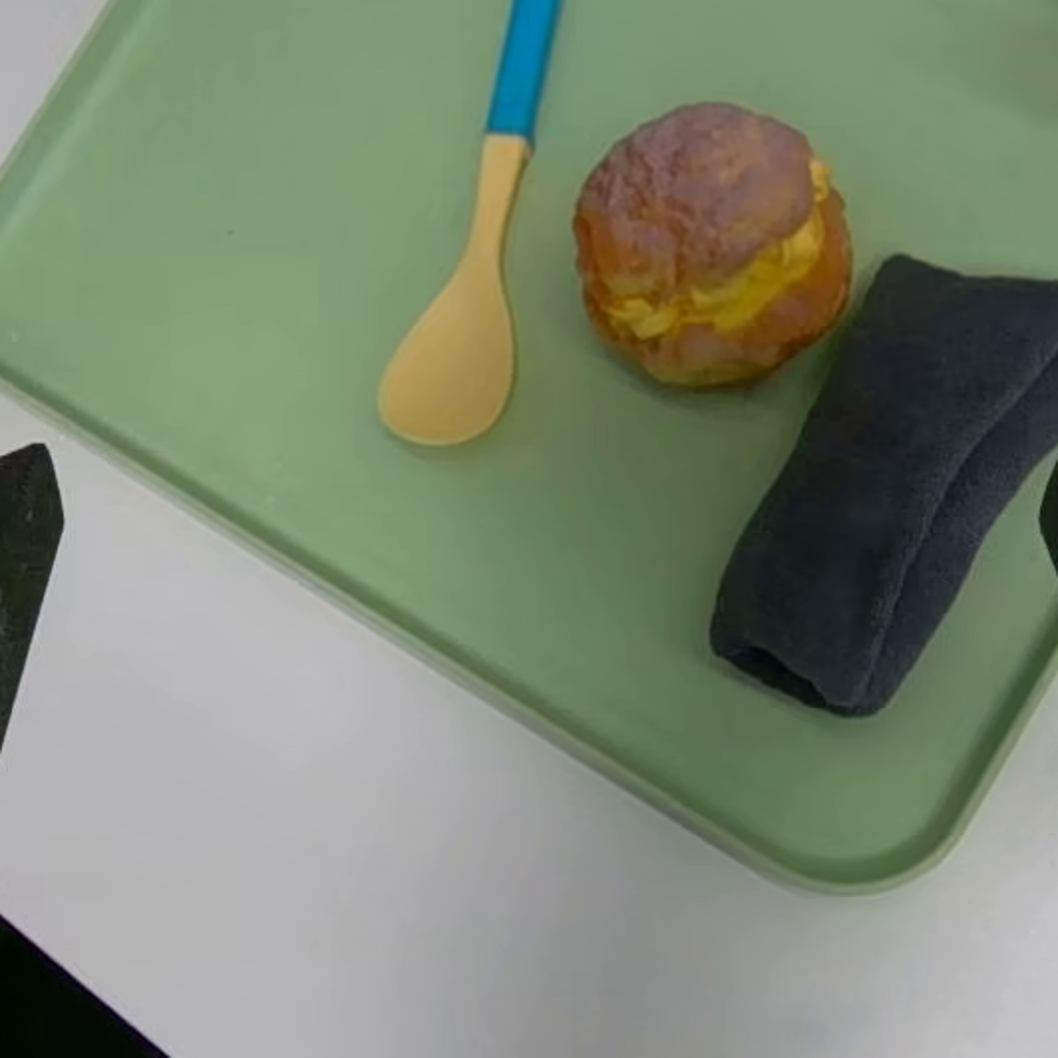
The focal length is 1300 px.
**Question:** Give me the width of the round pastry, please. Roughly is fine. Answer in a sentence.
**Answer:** It measures about 7 centimetres.

